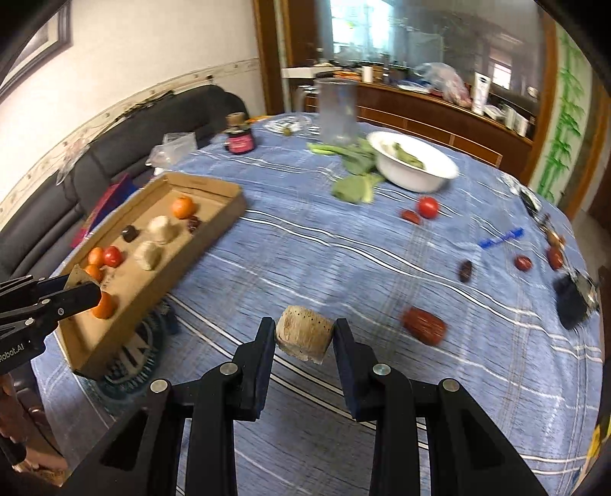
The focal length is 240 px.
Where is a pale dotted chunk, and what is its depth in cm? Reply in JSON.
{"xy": [303, 333], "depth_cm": 10.4}
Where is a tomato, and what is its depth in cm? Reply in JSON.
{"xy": [427, 206], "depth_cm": 27.2}
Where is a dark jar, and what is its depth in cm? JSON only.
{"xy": [240, 139], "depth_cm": 42.5}
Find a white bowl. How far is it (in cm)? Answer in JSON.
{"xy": [419, 179], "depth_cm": 29.1}
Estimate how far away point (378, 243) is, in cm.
25.7
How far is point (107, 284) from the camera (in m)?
0.240
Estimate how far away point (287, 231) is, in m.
0.279
